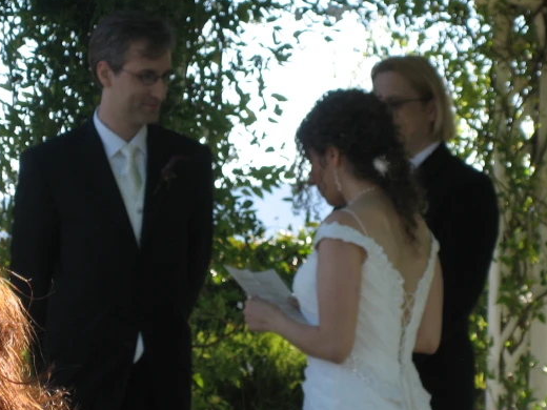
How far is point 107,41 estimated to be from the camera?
5689 millimetres

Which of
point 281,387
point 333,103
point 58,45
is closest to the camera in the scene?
point 333,103

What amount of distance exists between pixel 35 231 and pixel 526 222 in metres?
5.92

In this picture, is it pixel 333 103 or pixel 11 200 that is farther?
pixel 11 200

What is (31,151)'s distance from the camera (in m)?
5.54

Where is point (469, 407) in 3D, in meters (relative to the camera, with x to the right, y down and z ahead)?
(0.55, 0.56, 5.66)

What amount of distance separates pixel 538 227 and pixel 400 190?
6062mm

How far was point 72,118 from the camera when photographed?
21.7 ft

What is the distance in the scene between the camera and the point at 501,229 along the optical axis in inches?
435

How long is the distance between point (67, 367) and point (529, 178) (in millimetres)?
5839

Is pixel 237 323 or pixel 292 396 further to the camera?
pixel 292 396

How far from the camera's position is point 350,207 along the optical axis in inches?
198

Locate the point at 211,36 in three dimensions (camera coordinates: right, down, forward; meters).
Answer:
(-0.20, -0.56, 6.76)

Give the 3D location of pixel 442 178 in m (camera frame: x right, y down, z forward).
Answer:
(0.48, -0.08, 5.72)

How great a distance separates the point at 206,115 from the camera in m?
6.72

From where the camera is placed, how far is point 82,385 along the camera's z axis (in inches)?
211

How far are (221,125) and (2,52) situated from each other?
0.75 metres

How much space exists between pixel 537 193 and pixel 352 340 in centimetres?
618

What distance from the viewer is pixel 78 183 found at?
5.45m

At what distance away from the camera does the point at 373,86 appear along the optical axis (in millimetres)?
5899

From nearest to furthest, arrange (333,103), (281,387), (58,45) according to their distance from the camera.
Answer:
(333,103)
(58,45)
(281,387)

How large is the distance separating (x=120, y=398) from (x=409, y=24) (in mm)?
4990
